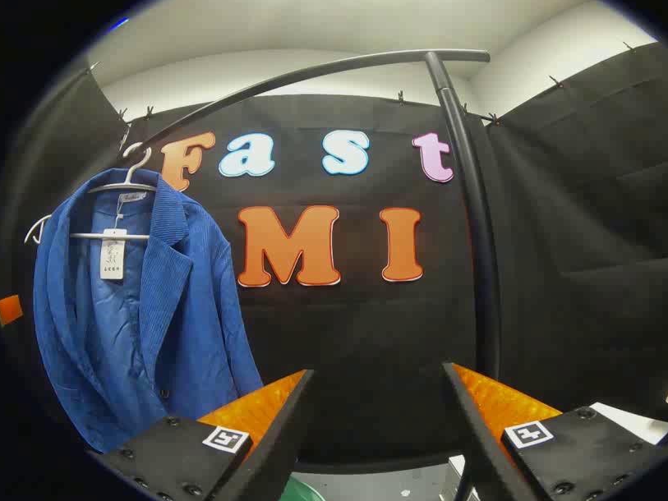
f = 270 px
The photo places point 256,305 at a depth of 92.0 centimeters.
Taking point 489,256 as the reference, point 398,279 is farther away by 84.2 centimeters.
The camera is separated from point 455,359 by 98.1 centimeters.
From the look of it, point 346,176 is 102.1 centimeters from the camera.
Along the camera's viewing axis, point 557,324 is 81.0 centimeters out.
